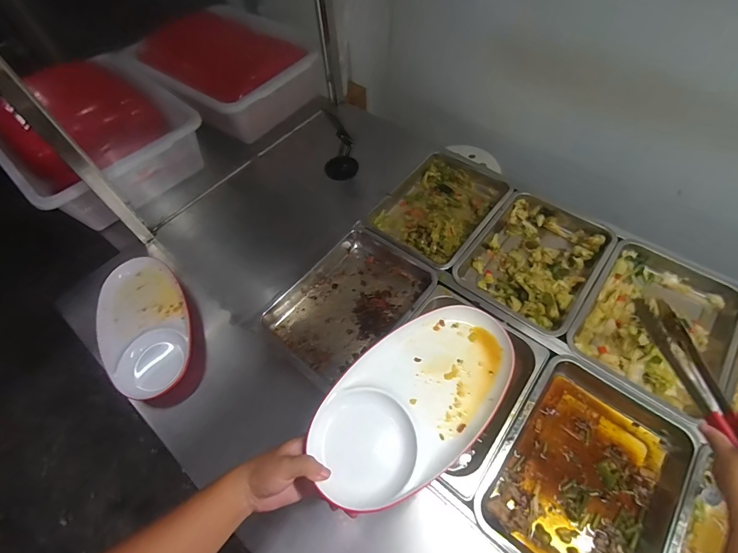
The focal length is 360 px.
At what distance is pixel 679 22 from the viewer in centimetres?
148.5

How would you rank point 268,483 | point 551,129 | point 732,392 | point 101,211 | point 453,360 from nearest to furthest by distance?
point 268,483, point 453,360, point 732,392, point 101,211, point 551,129

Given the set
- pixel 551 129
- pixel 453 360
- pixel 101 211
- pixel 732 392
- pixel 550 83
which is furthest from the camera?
pixel 551 129

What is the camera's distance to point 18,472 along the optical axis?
1.324m

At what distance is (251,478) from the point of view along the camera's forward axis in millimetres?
423

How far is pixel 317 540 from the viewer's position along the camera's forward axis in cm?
99.9

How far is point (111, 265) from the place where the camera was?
835mm

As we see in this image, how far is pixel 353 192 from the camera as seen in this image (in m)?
1.142

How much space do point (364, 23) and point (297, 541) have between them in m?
1.790

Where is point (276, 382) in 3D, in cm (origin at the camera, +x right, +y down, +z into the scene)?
(-18.7, 21.5, 71.6)

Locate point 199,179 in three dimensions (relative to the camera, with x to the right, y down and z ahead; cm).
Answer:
(-47.1, -27.0, 99.0)

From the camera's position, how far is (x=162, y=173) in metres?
0.937

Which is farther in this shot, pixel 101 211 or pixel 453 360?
pixel 101 211

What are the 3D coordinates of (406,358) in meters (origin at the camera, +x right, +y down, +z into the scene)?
(0.056, 0.124, 0.534)

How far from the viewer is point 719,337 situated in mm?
717

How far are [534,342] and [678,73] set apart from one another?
184.7 centimetres

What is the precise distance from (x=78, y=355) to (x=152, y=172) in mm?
1146

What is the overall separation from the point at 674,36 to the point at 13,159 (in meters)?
2.486

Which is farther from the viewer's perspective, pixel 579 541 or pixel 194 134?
pixel 194 134

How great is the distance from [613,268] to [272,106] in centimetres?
97.3

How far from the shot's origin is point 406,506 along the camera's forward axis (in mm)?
1064

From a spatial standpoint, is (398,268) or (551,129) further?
(551,129)

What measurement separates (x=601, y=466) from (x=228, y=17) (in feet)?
4.846
